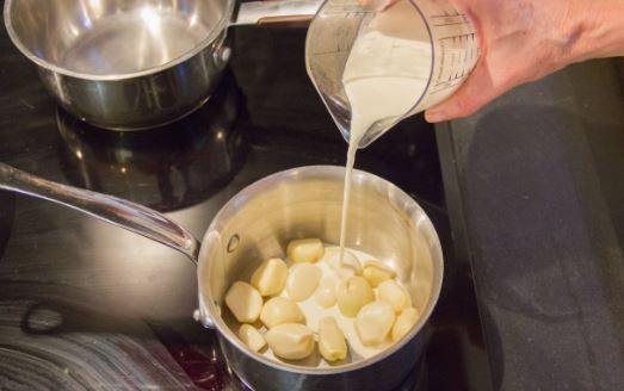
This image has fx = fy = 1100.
the saucepan rim @ (335,175) depth from viewpoint (cm): 69.2
point (282,1) z distance from camera (cm): 77.4
3D dist the peeled garlic clove @ (290,341) to the saucepan rim @ (335,175) (cm): 10.9
range point (457,253) to point (285,266) (cm): 11.6
point (147,180) / point (282,1) distance (cm): 15.9
point (147,180) depth value (cm): 78.3
the peeled garlic clove @ (290,341) z-depth (cm): 65.8
measured depth of point (285,266) (cm): 71.7
